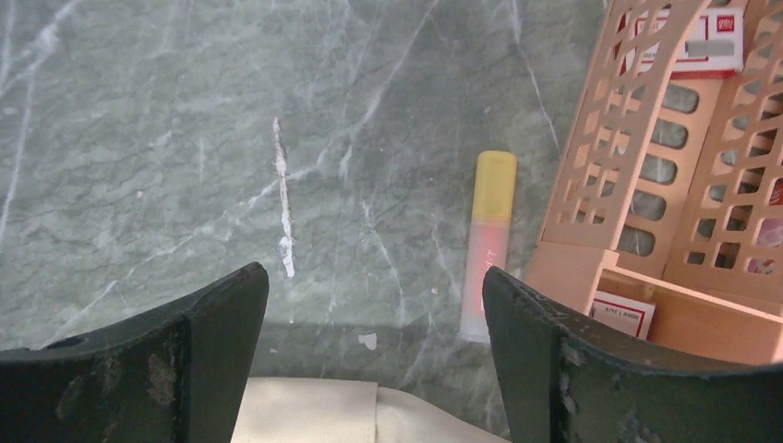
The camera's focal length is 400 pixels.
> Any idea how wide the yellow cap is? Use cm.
about 2.4 cm
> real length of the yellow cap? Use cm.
about 4.0 cm
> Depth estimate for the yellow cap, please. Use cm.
about 23.9 cm
